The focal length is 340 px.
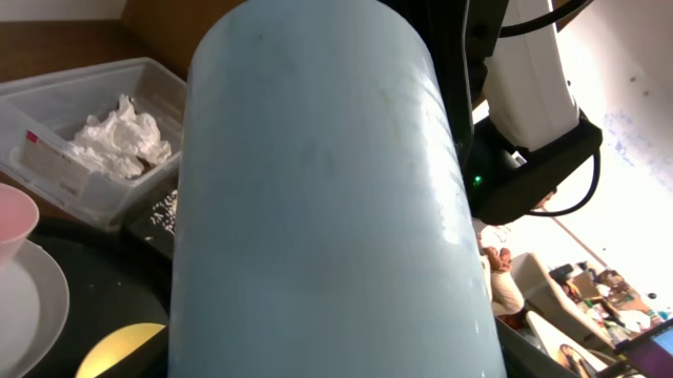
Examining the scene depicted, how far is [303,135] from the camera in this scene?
0.073m

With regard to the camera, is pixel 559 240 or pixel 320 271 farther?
pixel 559 240

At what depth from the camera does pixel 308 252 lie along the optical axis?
67 millimetres

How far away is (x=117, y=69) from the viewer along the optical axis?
0.573 m

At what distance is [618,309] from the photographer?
7.413 ft

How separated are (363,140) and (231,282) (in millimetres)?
40

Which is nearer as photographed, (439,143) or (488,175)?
(439,143)

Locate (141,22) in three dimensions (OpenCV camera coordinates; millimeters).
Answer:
(-510, -436, 880)

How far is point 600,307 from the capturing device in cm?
227.3

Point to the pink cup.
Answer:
[13,219]

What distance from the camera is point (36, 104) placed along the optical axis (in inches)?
18.02

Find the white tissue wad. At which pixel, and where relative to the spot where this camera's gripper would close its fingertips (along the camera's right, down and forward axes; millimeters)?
(116, 137), offset (-353, -118, 447)

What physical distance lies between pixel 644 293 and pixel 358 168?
10.156 ft

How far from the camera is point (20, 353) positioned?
0.325 meters

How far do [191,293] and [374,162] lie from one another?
0.048 m

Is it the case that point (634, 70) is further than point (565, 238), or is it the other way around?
point (565, 238)

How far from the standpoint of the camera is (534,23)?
234 mm

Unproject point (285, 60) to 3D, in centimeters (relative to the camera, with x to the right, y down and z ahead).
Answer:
(-1.2, -3.0, 8.0)

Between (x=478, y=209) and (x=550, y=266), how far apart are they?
2.480m
